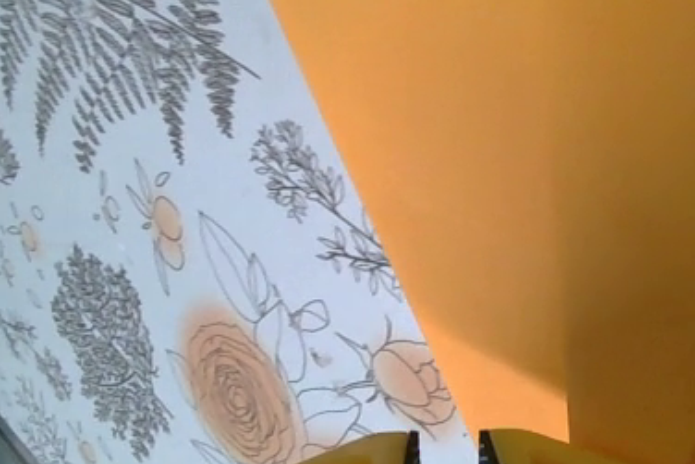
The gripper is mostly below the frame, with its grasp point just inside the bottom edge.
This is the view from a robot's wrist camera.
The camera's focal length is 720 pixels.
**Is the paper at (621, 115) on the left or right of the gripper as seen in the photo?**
Right, as far as I can tell.

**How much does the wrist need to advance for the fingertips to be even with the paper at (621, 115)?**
14 millimetres more.

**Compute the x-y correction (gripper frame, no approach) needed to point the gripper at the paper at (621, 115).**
The gripper should go 21 millimetres to the right and 42 millimetres up.

